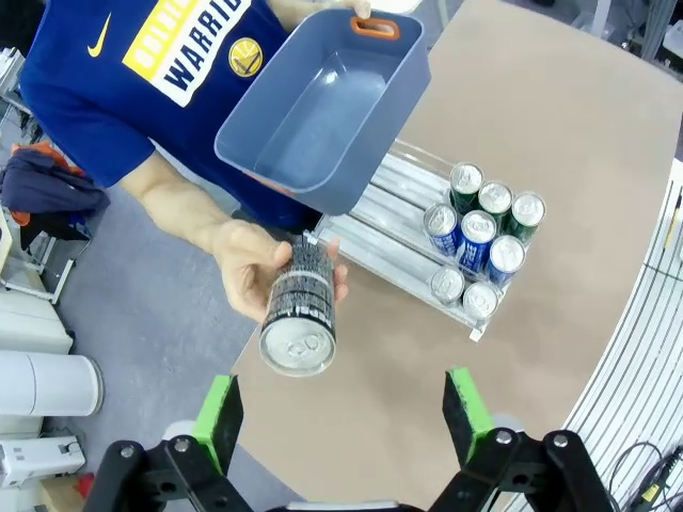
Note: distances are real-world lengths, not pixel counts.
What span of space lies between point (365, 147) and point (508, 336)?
16.26 inches

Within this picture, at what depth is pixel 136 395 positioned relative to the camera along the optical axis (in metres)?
1.850

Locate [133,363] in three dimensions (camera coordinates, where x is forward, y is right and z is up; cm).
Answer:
(190.3, -118.8, -58.9)

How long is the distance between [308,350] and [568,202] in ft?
1.969

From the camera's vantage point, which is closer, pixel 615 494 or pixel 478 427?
pixel 478 427

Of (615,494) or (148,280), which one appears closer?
(615,494)

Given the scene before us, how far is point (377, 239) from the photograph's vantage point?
0.722 m

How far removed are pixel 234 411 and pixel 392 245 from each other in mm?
599

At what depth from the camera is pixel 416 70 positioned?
438 millimetres

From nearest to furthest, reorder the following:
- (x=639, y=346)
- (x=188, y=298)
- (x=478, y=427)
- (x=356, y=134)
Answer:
(x=478, y=427) → (x=356, y=134) → (x=639, y=346) → (x=188, y=298)

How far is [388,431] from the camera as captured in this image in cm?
64.3

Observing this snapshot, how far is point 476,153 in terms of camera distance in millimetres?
701

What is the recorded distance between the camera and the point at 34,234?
1831 mm

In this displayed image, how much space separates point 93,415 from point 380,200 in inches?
90.60

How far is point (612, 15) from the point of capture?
58.96 inches

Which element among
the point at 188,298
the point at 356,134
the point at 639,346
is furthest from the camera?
the point at 188,298

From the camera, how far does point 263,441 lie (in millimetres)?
709

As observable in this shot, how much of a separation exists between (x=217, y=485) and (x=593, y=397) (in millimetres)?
821

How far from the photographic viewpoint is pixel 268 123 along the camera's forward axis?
0.536 m

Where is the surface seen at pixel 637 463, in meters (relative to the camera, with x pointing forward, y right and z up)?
(0.570, 0.641, -0.445)

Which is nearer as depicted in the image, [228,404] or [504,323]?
[228,404]

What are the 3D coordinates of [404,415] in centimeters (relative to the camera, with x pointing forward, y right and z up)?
(64.1, 10.9, -27.8)

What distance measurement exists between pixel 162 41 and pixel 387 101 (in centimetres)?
32.6
